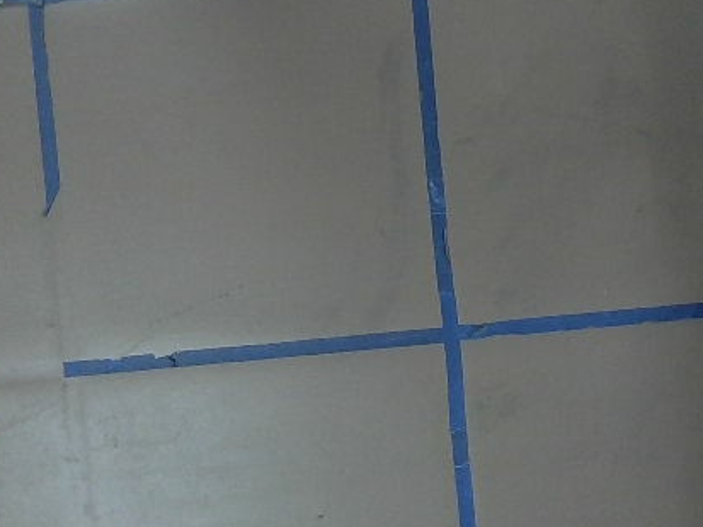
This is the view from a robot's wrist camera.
depth of the point at column 62, row 310
[cm] Just the number.
51.0
So how far away from us is the point at column 297, row 310 in this picture? [cm] Just the number.
50.2
What distance is the point at column 344, row 283 from the camera at? [cm] Just the number.
50.0
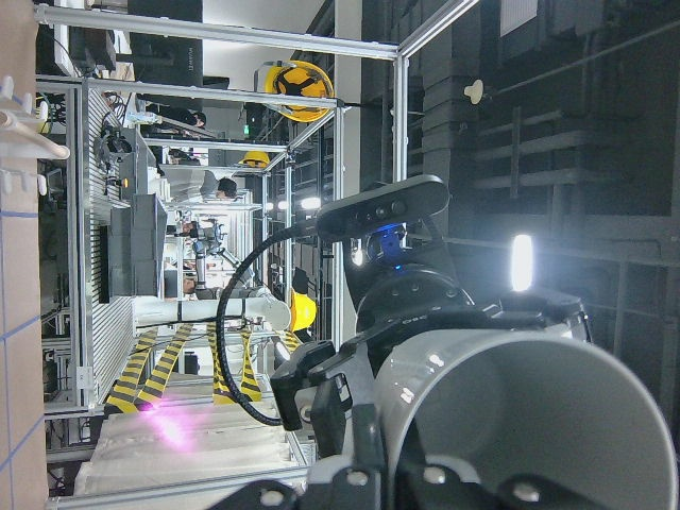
depth of the point at column 388, row 363
[cm] Just the number.
17.3
So how far away from us is the point at column 395, row 341 in this picture? [cm] Just the number.
23.3
What distance is the point at column 444, row 355 from the camera at? [cm] Just the number.
13.3
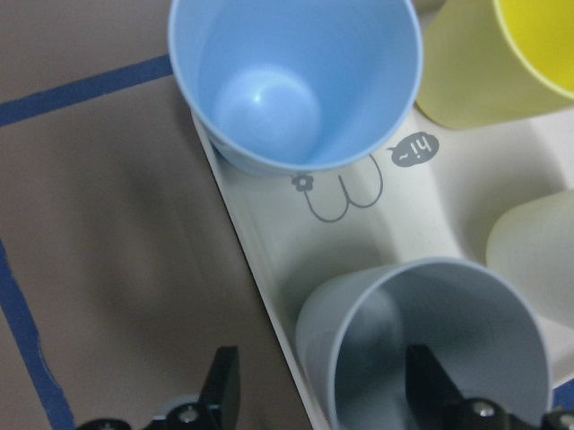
depth of the point at column 491, row 124
[cm] Just the number.
19.7
So how far away from us is the point at column 434, row 404 in this picture? [cm] Just the number.
12.0
What distance is the point at column 89, row 277 from the camera at? [cm] Just the number.
18.8
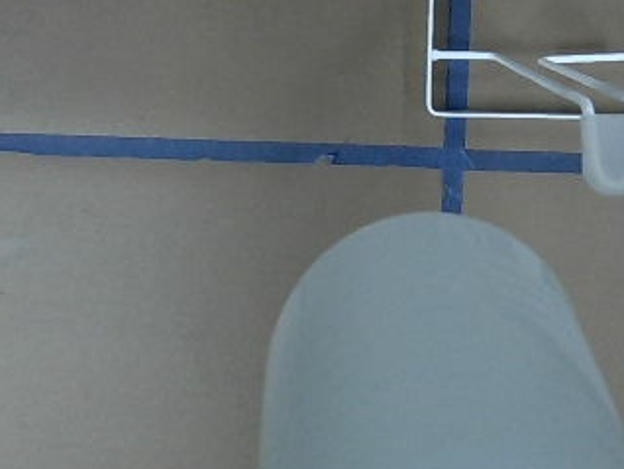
depth of the point at column 446, row 36
[cm] Just the number.
40.4
So how far away from us is the point at column 291, row 407 in this picture? [cm] Just the number.
14.7
What distance is the point at column 560, row 114 from the camera at? [cm] Just the number.
40.7
